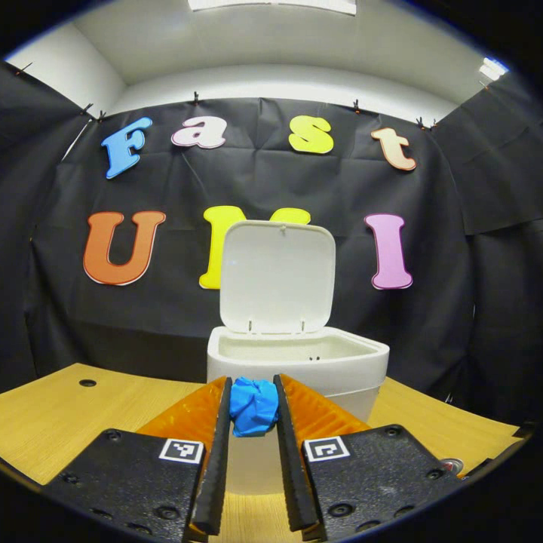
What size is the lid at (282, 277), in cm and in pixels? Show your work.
Physical size ≈ 17.8 cm
Edge pixels: (221, 274), (334, 281)
Size in the image = √((334 − 221)² + (281 − 274)²) = 113 px
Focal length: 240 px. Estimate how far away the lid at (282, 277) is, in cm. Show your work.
Depth = focal length × physical size / size in the image = 240 × 17.8 / 113 = 37.8 cm
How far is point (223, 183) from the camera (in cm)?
72.6
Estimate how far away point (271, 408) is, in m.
0.11
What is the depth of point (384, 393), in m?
0.54
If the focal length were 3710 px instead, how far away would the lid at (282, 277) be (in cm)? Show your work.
Depth = focal length × physical size / size in the image = 3710 × 17.8 / 113 = 584.4 cm
